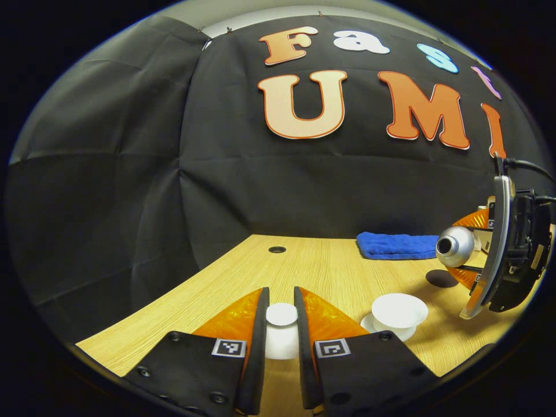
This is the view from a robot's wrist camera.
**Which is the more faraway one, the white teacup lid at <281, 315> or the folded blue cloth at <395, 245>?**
the folded blue cloth

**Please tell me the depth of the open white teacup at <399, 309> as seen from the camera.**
17.2 centimetres

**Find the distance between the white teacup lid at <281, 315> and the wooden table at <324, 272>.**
36.7 centimetres

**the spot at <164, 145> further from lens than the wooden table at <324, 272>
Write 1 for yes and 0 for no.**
1

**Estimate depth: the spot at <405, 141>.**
47.4 centimetres

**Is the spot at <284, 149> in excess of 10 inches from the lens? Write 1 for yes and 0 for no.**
1

